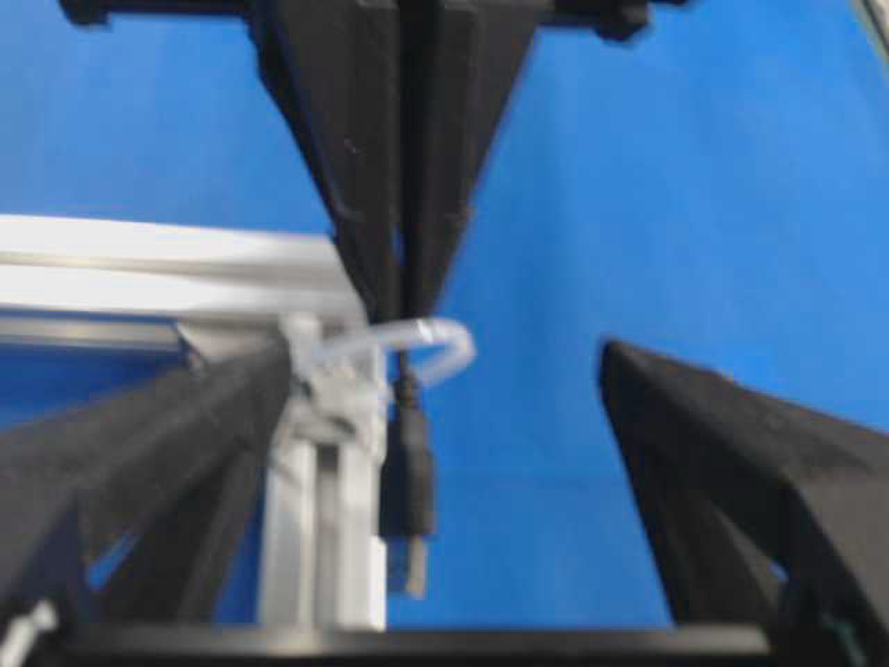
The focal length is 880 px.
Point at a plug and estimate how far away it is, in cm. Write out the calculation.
Position in the image: (409, 466)
Opposite edges: (406, 368), (406, 589)
Span in the image = 589 - 368 = 221 px
Actual span ≈ 4.8 cm
Distance = focal length * actual span / span in the image = 880 * 4.8 / 221 = 19.1 cm
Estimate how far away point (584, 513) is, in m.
0.262
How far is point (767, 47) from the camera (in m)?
0.401
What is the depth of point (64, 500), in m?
0.079
